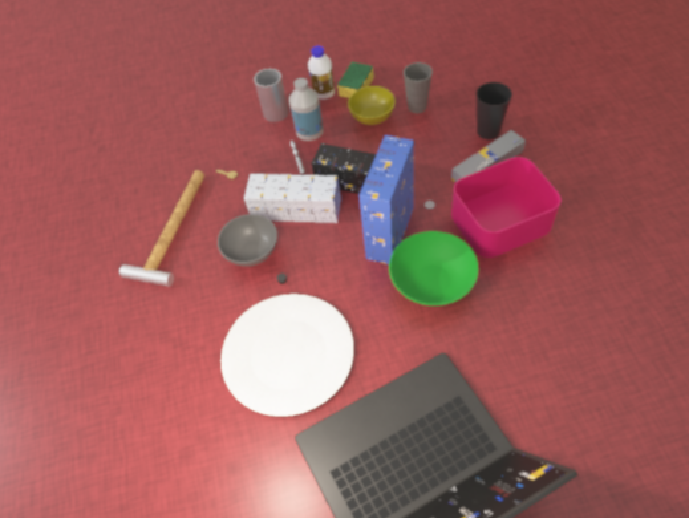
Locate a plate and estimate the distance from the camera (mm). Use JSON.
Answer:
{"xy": [287, 355], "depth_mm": 1118}

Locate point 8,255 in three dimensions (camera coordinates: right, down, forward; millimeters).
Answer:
(-749, -7, 1327)

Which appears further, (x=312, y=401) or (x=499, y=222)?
(x=499, y=222)

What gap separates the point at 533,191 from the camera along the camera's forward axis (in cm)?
126.4

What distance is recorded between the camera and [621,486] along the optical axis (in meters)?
0.930

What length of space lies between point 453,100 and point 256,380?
0.856 m

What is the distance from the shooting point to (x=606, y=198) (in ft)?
4.140

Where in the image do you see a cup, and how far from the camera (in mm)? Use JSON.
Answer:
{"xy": [417, 89], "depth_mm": 1394}

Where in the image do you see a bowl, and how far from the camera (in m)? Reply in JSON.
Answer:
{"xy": [433, 268], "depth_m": 1.197}

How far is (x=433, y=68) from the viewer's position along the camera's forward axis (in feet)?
5.097

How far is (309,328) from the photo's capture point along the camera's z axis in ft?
3.758

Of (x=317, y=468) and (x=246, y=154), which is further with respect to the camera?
(x=246, y=154)

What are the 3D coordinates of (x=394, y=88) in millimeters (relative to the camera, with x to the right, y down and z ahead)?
(130, -440, 1523)

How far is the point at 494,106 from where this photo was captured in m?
1.294

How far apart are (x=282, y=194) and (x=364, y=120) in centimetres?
31.1

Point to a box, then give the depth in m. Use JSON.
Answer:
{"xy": [490, 156], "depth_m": 1.314}

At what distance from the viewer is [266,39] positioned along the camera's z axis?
5.539ft

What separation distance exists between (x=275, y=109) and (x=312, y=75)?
0.127 metres

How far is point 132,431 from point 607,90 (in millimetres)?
1324

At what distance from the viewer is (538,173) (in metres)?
1.214

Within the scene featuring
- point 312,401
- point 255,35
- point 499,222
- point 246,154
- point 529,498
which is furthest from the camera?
point 255,35
